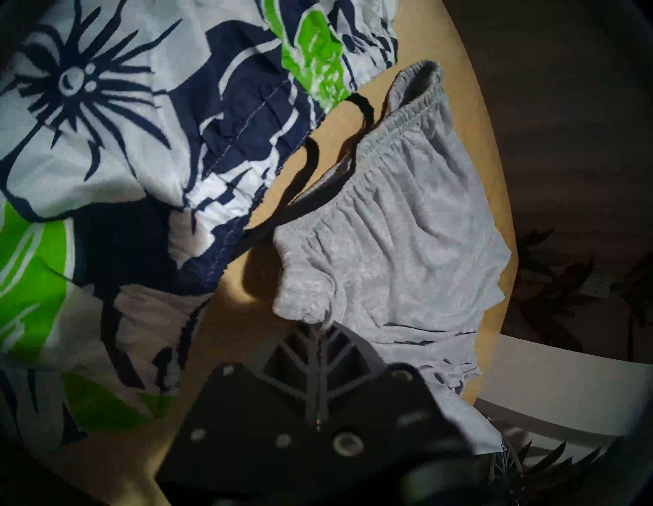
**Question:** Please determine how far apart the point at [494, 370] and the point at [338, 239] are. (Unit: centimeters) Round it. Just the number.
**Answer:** 79

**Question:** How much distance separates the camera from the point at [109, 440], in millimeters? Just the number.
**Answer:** 88

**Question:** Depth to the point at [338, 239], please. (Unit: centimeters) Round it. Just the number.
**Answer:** 15

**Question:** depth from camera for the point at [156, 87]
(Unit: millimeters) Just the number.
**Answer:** 78

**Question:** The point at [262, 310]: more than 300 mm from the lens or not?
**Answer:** Nope

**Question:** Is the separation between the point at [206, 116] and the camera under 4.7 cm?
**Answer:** Nope

